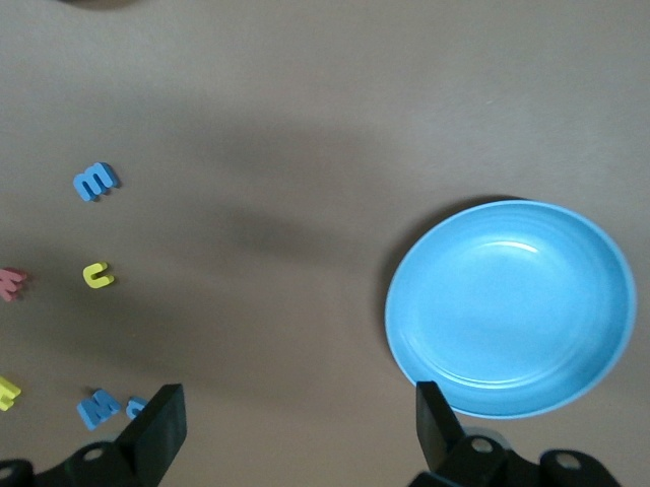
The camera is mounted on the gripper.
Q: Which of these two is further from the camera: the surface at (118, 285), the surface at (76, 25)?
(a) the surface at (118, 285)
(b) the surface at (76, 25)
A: (a)
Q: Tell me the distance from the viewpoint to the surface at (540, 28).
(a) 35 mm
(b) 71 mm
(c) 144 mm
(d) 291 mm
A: (d)
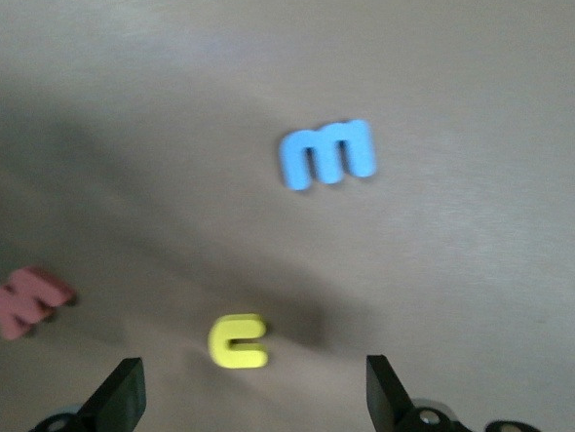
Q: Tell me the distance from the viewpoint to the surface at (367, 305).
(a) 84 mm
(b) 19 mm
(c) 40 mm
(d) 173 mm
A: (d)
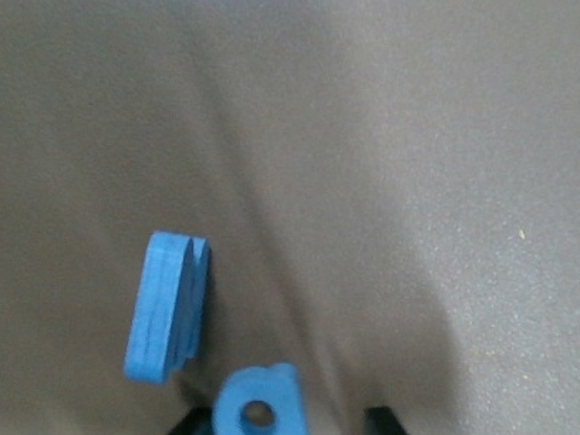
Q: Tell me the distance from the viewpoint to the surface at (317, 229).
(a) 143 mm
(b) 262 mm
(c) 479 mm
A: (a)
